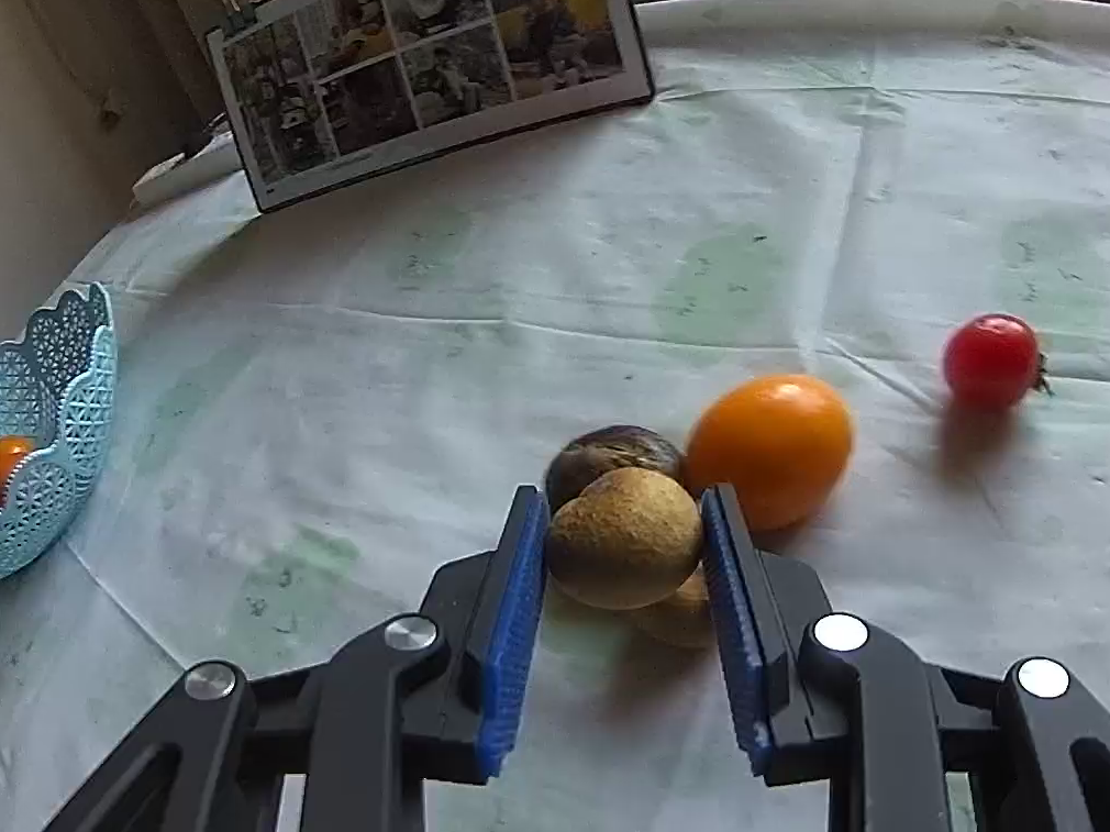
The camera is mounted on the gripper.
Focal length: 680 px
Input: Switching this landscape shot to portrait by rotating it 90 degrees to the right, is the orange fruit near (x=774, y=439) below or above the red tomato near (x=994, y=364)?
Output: above
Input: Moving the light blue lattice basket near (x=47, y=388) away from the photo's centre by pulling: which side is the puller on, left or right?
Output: left
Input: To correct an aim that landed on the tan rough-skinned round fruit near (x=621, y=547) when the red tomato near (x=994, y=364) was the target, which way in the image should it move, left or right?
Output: right
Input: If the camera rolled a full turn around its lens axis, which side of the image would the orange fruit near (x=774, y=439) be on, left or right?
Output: right
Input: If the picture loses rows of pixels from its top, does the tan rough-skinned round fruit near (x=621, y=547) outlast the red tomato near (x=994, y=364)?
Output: yes
